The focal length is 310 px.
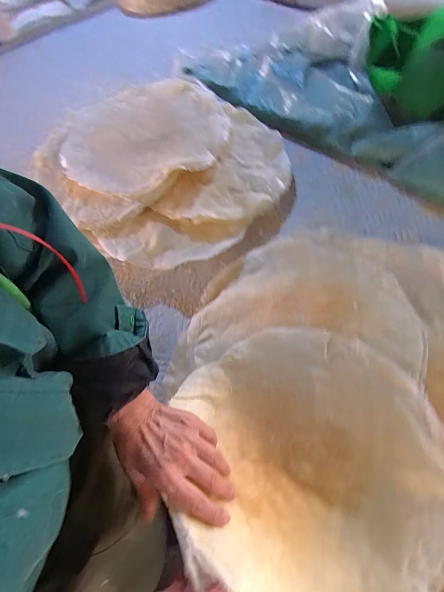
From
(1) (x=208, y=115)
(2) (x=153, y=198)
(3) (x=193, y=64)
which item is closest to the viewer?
(2) (x=153, y=198)

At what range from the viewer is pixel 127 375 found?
1.077 ft

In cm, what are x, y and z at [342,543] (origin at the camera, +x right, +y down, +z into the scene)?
(14.2, 29.2, 36.7)

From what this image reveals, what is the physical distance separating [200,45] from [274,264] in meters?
0.896

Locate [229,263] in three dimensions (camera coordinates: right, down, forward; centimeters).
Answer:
(1.5, -6.6, 62.8)

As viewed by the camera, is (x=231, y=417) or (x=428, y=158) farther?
(x=428, y=158)

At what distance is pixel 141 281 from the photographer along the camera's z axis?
25.51 inches

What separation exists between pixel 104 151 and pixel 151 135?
11.1cm

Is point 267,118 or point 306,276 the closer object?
point 306,276

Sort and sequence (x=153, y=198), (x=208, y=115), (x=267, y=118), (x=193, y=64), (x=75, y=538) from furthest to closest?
(x=193, y=64), (x=267, y=118), (x=208, y=115), (x=153, y=198), (x=75, y=538)

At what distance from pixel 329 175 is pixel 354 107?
0.179 meters

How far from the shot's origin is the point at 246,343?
19.81 inches

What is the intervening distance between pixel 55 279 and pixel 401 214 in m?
0.630

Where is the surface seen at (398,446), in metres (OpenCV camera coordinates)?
(0.222, 0.188, 0.391)

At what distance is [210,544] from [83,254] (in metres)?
0.319

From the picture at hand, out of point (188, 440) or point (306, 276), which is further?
point (306, 276)

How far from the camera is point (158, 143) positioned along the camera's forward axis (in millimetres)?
674

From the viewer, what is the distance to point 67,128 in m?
0.767

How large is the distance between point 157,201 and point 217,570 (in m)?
0.571

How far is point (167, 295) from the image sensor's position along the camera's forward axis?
0.613 meters

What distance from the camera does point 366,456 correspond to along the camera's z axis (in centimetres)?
39.6

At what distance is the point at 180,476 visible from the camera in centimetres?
31.9

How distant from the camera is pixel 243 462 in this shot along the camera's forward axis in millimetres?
406
